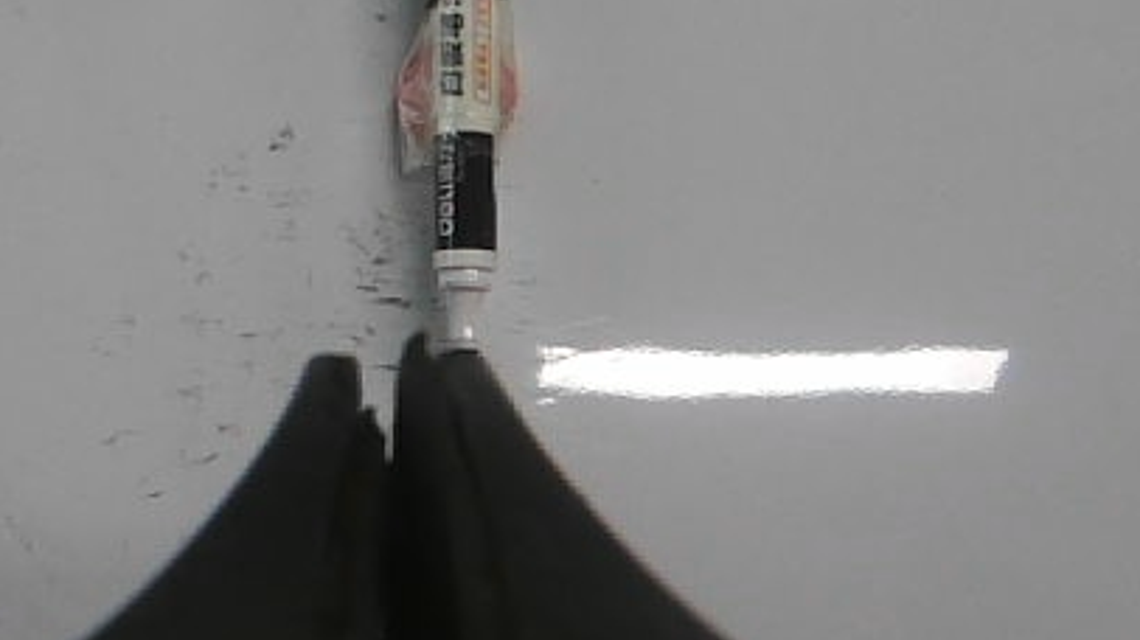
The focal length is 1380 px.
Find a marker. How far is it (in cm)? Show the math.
Location: (467, 32)
Edges: (431, 82), (512, 82)
Size in pixels = 512 - 431 = 81 px
Actual size: about 2.0 cm
Depth = focal length * actual size / size in pixels = 1380 * 2.0 / 81 = 34.1 cm
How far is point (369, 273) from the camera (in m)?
0.34
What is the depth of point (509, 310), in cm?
34.0
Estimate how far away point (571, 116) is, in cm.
35.0
